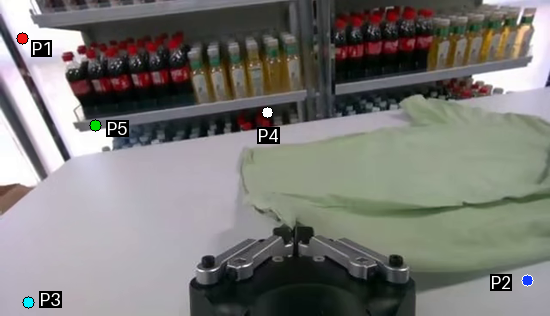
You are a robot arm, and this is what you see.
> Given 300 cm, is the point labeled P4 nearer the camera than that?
Yes
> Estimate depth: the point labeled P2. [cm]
It's 25.5 cm away.
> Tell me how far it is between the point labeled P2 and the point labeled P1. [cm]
My estimate is 207.8 cm.
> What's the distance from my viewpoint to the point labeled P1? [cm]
The camera is 145.1 cm from the point labeled P1.
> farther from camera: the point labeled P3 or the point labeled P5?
The point labeled P5 is the farther one.
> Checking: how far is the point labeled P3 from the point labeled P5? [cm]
About 94.2 cm, straight-line.
